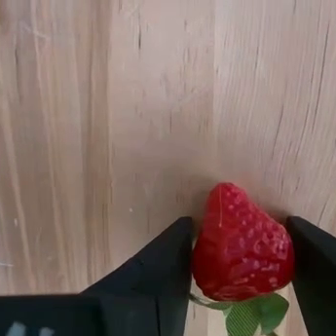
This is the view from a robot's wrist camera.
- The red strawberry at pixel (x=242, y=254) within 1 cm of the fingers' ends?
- No.
